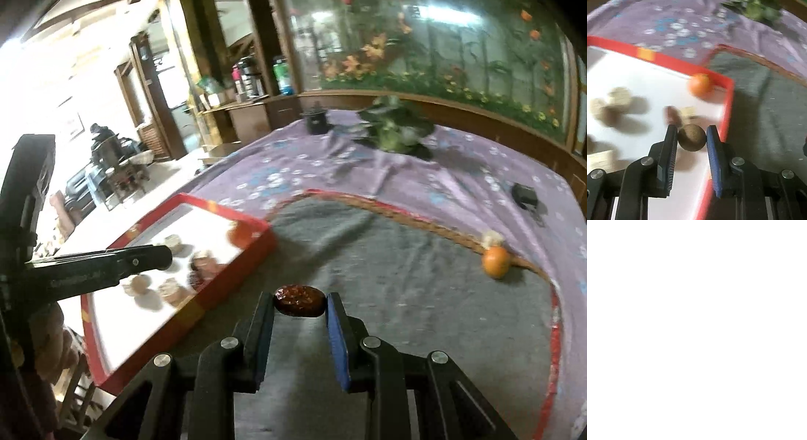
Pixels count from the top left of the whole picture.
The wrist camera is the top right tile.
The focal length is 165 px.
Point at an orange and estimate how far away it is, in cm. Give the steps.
Location: (698, 82)
Endpoints: (688, 82), (714, 89)
Size in the image = sqrt((714 - 688)**2 + (89 - 82)**2) = 27 px
Real size ~ 3.6 cm
Distance from the camera = focal length * real size / size in the image = 165 * 3.6 / 27 = 22.0 cm
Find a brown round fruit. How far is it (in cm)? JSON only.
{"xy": [691, 137], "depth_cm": 11.7}
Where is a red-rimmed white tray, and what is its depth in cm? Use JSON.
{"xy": [727, 109], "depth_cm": 19.3}
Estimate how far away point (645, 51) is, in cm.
23.7
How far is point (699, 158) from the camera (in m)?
0.176
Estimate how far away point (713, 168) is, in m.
0.083
